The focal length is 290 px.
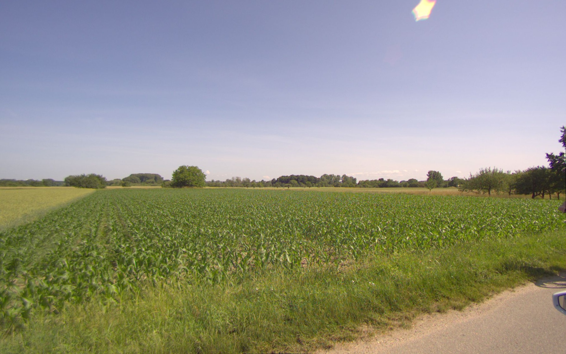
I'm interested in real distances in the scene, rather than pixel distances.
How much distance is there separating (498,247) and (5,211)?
2597cm

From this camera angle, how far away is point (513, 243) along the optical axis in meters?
6.54

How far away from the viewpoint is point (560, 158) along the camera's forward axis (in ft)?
152

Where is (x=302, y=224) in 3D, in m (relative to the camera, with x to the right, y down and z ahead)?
(0.69, 1.76, 11.79)

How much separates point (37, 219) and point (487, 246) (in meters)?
22.3

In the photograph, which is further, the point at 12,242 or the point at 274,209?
the point at 274,209

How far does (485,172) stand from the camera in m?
53.4

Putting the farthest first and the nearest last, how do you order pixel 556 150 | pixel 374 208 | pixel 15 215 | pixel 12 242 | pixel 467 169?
1. pixel 467 169
2. pixel 556 150
3. pixel 374 208
4. pixel 15 215
5. pixel 12 242

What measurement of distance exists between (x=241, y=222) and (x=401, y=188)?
6101 centimetres

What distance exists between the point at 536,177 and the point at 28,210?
208 feet

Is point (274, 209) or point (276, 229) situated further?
point (274, 209)

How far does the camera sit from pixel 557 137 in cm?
4708

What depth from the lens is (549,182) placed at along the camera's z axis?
4783cm

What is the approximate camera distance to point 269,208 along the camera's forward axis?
74.3 feet

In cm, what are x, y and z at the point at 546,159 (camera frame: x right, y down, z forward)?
(4286, -314, 4750)

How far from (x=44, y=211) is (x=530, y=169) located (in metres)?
63.1

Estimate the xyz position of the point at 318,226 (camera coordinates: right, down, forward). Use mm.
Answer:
(1415, 1912, 12289)

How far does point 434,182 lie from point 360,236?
64.8m

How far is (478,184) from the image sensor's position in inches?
2151

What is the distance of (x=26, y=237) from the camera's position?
1128 cm

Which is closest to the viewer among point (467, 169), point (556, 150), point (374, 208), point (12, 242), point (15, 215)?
point (12, 242)

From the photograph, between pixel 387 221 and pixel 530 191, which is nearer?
pixel 387 221

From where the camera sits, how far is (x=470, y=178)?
55474mm
